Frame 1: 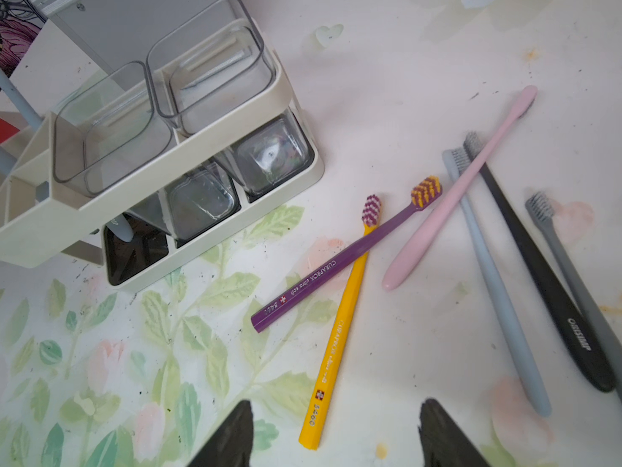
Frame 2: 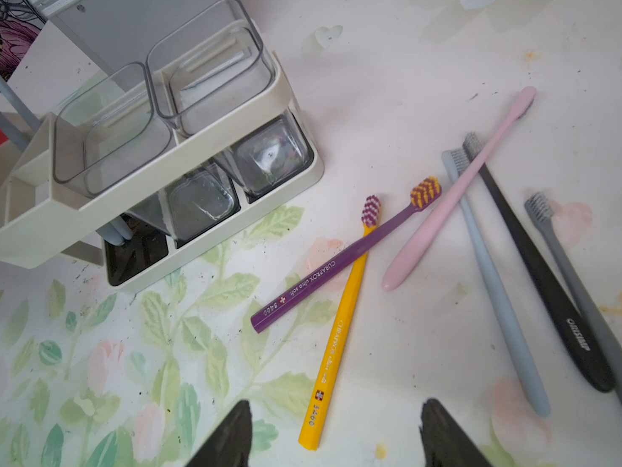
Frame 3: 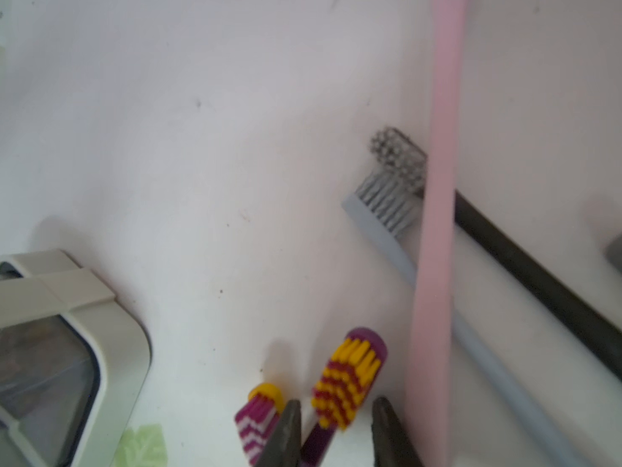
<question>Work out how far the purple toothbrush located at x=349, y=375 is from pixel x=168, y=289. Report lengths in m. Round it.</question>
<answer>approximately 0.09 m</answer>
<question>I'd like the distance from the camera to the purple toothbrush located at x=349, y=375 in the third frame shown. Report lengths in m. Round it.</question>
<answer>approximately 0.08 m</answer>
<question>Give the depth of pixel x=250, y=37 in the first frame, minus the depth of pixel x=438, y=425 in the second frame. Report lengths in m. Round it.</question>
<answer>0.13 m</answer>
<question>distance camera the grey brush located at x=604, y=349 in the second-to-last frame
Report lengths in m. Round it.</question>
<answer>approximately 0.15 m</answer>
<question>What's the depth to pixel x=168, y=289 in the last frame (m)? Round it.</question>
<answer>approximately 0.13 m</answer>
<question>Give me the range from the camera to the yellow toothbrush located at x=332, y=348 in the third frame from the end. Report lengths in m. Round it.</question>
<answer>approximately 0.20 m</answer>
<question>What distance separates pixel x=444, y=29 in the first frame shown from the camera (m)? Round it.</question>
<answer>approximately 0.29 m</answer>
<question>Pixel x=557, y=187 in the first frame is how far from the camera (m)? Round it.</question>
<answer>approximately 0.20 m</answer>
